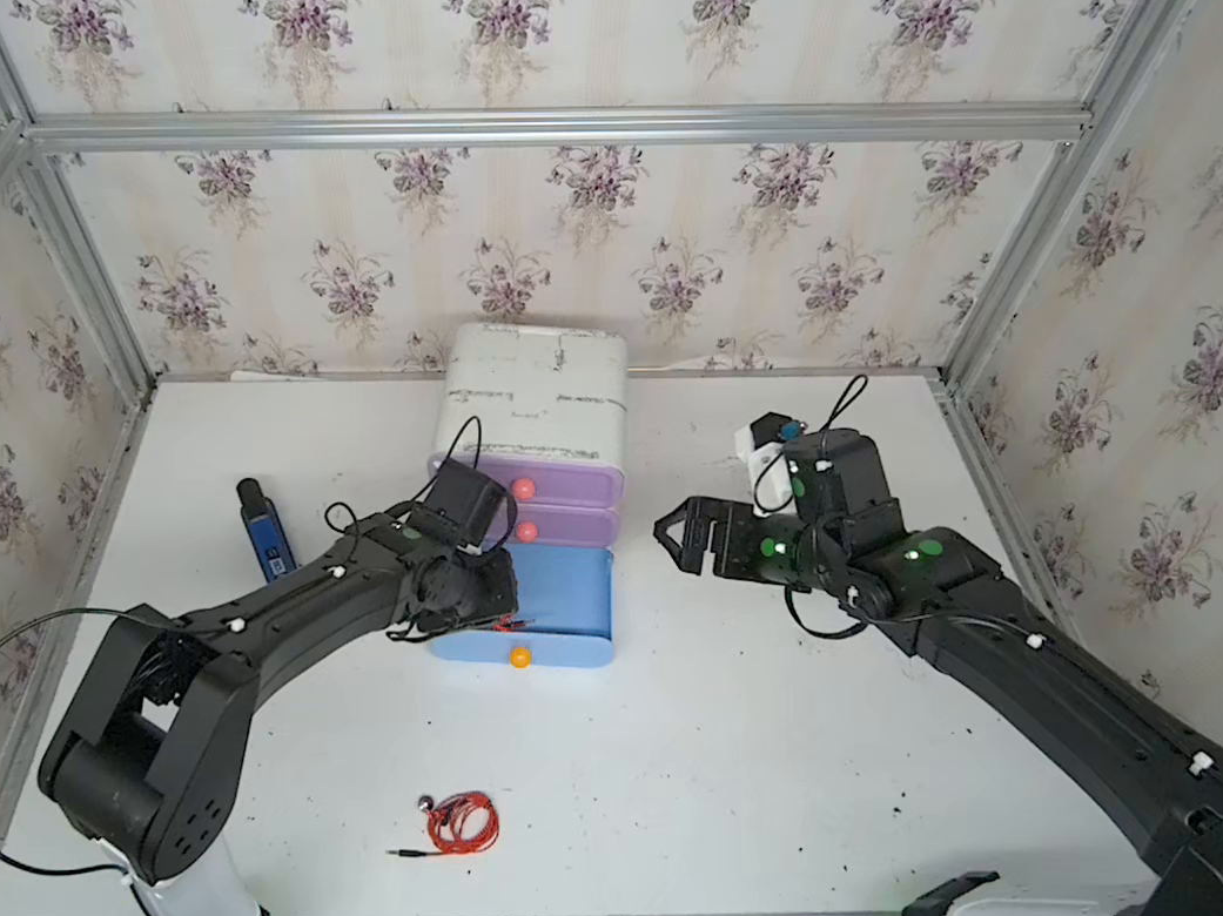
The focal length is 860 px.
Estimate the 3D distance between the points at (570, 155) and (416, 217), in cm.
20.8
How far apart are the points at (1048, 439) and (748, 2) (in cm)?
65.7
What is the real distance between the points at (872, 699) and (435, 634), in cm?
48.9
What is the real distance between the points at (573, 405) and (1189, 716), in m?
0.704
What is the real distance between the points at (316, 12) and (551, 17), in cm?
24.6
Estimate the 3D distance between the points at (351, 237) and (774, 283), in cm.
56.8
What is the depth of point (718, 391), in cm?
125.6
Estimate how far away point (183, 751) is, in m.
0.461
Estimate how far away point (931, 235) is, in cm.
111.0
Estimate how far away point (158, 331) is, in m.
1.200
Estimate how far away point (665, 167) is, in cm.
104.4
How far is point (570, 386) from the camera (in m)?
0.917
